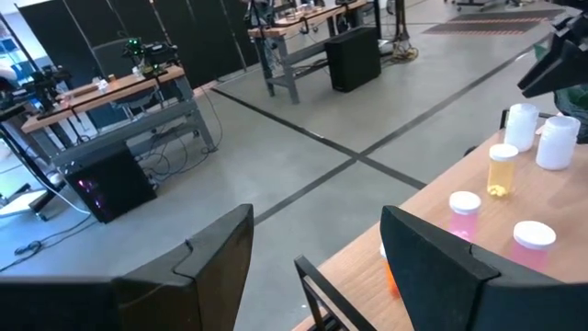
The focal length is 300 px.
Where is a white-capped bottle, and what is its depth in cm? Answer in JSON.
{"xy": [524, 113], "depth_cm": 38.5}
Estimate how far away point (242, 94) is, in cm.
441.7
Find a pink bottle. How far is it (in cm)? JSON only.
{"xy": [534, 234], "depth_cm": 23.6}
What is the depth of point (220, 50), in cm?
474.0
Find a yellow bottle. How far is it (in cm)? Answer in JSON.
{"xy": [503, 151], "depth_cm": 33.4}
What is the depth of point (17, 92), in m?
2.597
